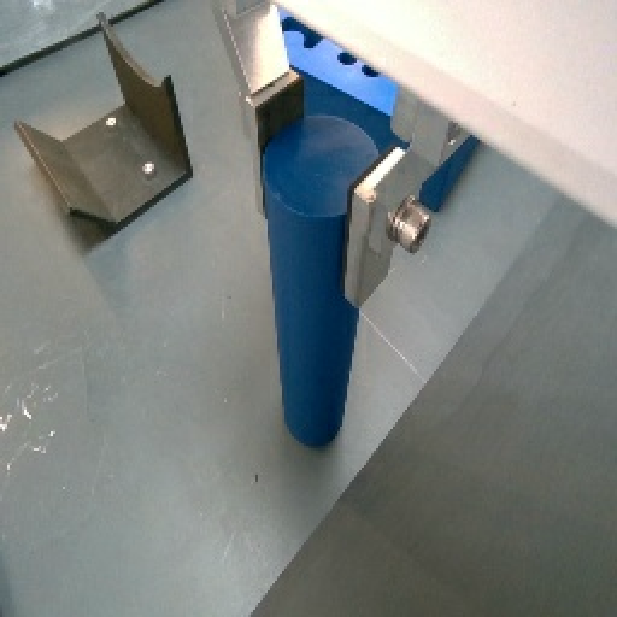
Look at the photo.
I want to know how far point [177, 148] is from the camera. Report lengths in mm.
337
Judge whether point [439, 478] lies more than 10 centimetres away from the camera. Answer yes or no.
yes
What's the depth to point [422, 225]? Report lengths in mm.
106
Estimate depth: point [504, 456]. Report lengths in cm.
17
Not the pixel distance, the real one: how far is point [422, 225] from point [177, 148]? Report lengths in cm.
29
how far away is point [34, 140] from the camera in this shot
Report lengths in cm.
33
